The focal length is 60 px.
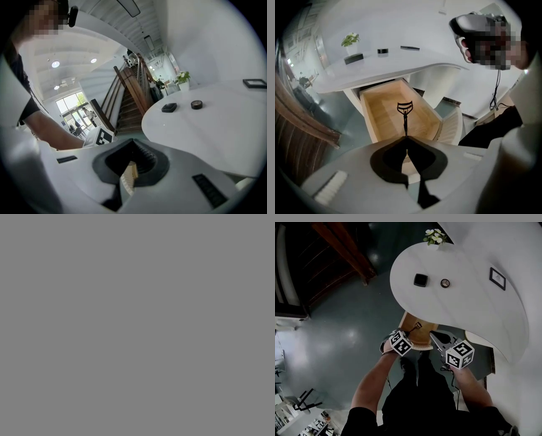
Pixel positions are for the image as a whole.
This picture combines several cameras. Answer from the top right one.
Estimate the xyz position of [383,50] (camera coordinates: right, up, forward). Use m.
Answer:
(-0.099, 0.236, 0.205)

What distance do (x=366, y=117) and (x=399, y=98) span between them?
21.2 cm

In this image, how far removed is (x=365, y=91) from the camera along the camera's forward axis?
0.839 feet

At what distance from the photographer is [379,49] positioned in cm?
19.9

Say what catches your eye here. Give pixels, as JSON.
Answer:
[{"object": "potted flower", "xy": [349, 40]}, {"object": "black eyelash curler", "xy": [404, 109]}, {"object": "open wooden drawer", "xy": [384, 119]}]

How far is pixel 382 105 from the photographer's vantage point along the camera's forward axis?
32.0cm

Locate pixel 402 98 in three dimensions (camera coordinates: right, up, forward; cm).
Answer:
(-2.7, 4.8, 36.4)

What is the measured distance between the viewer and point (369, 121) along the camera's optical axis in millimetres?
189

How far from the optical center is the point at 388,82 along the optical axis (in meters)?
0.302

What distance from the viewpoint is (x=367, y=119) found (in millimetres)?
189

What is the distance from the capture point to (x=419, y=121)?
307 millimetres

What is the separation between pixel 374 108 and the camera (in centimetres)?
30.5
